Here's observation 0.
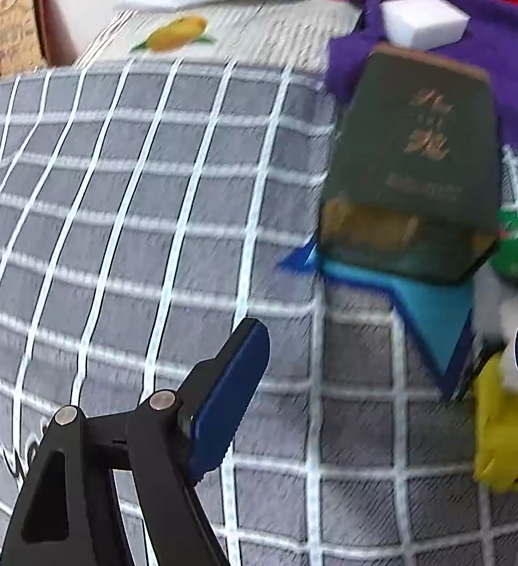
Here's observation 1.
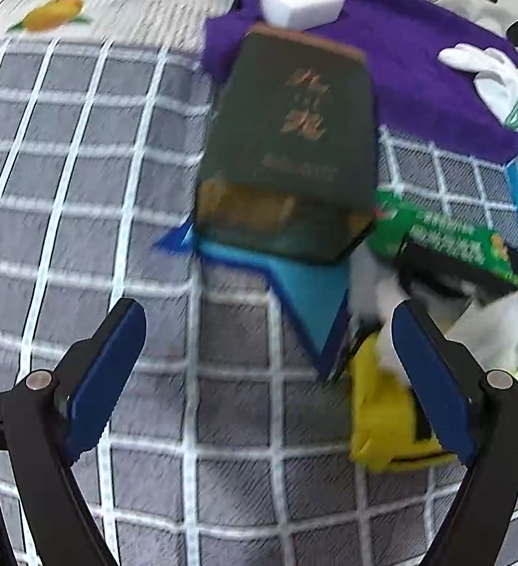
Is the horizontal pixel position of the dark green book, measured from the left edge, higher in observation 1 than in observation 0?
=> No
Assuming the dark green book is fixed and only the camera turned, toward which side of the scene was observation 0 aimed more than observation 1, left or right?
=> Left
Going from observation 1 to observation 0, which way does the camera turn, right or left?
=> Left
